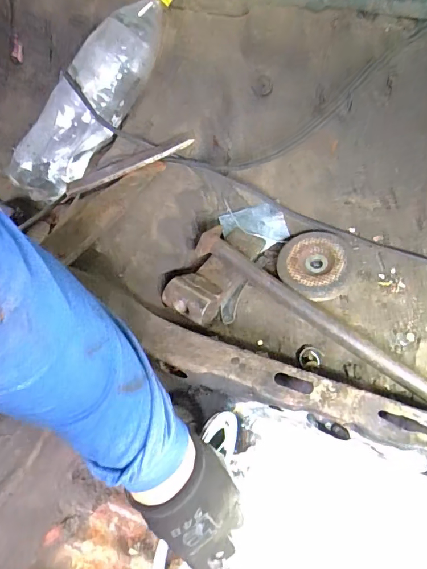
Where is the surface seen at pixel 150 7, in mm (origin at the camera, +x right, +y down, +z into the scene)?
(-85, -377, 587)

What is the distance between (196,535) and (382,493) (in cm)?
21.4

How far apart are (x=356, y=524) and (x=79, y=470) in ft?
1.016

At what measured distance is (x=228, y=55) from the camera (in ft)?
1.975

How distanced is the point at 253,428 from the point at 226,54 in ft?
1.639

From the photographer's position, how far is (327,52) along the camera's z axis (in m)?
0.561

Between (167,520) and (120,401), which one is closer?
(120,401)

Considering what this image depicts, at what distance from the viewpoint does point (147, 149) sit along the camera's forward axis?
0.561 meters

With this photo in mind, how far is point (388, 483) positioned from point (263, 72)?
0.538 meters

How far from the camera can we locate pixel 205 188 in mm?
584

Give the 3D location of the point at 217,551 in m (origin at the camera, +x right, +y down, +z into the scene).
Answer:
(0.004, 0.264, 0.427)

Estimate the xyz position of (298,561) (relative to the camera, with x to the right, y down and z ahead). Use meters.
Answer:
(0.093, 0.304, 0.472)

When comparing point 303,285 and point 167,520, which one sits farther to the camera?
point 303,285

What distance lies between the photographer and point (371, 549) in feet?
1.528

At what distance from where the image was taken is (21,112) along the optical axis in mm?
712

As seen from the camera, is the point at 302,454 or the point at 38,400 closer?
the point at 38,400

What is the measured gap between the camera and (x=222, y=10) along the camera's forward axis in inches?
23.22

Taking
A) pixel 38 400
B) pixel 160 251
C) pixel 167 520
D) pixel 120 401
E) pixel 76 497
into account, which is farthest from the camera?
pixel 160 251

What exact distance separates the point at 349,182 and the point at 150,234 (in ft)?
0.905

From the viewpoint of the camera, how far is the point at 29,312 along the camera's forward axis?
233 mm

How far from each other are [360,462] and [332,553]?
10.1cm

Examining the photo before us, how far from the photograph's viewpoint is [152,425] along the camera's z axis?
340mm

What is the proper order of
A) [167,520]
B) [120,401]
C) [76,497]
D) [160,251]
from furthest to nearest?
[160,251]
[76,497]
[167,520]
[120,401]
